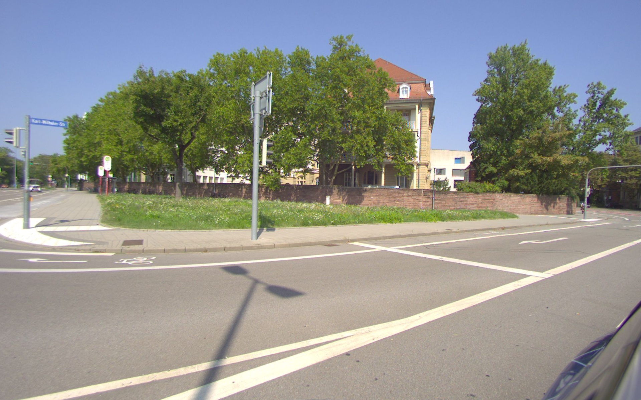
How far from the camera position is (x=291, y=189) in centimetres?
4169

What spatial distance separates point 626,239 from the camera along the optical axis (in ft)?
47.5

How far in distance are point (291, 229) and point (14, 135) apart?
30.9ft

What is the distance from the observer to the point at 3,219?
12.2 metres

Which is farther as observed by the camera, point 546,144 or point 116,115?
point 116,115

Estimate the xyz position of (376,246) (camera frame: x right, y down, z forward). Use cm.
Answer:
(193, 156, 1058)

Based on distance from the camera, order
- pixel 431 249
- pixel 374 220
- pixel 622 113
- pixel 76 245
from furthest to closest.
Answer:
pixel 622 113, pixel 374 220, pixel 431 249, pixel 76 245

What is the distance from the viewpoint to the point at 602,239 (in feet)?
45.8

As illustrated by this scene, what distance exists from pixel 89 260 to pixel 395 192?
109 ft

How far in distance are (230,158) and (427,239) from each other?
116ft

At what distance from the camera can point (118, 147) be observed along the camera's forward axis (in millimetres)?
49065

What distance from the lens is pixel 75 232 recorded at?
33.9 feet

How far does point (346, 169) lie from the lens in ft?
163

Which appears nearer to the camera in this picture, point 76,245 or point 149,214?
point 76,245

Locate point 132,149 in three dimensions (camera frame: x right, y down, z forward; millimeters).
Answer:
(-25869, -6274, 46690)

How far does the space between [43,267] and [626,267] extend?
12855 mm

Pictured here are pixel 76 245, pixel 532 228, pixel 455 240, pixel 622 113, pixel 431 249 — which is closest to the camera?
pixel 76 245

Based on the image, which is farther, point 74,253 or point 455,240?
point 455,240

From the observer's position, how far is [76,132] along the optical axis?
178 feet

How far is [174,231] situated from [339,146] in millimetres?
33302

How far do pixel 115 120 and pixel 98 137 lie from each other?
14.0 feet

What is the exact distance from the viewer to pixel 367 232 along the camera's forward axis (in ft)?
44.0

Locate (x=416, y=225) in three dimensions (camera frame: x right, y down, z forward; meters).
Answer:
(5.27, 1.46, 17.33)
